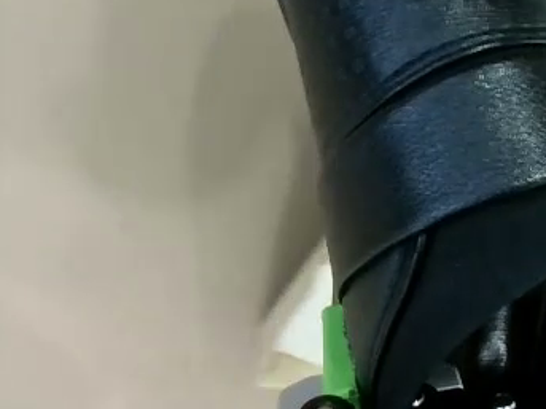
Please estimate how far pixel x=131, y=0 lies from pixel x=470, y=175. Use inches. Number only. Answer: 11.3
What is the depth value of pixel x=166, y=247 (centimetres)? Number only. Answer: 40.7
